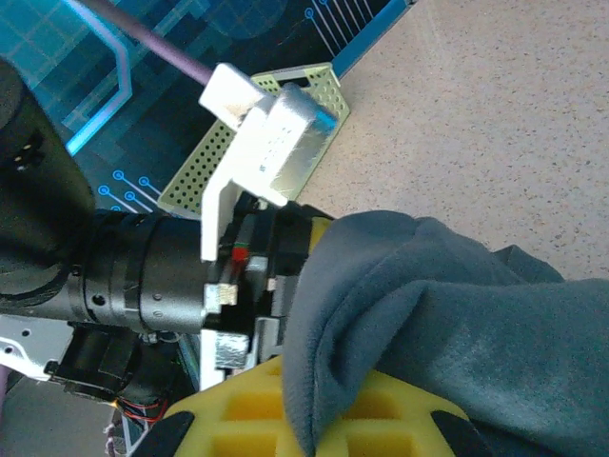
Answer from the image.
Along the viewing direction, how far away is the spot at column 463, row 21?

roughly 56.2 centimeters

Need depth of the spot at column 145, row 93 from the camera.

roughly 60.2 centimeters

distance camera the spot at column 213, row 376

roughly 15.2 centimeters

How much distance separates the camera from the spot at column 373, row 344?

roughly 7.5 centimeters

In terms of distance to the camera, which is greater: the spot at column 509, row 203 or the spot at column 208, row 252?

the spot at column 509, row 203

What's the depth to the spot at column 229, row 361?

roughly 14.9 centimeters

